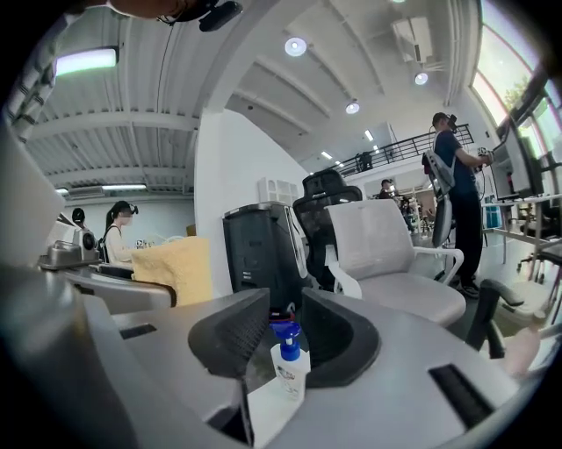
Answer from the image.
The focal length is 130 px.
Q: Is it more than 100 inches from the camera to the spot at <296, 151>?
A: Yes
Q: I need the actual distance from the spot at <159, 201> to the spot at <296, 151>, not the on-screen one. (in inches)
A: 246.3 inches
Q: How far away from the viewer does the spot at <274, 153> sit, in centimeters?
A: 301.0 centimeters
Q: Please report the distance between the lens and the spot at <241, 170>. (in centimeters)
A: 234.9 centimeters
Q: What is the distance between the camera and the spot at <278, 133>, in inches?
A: 215.7 inches
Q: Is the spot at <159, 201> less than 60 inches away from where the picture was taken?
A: No
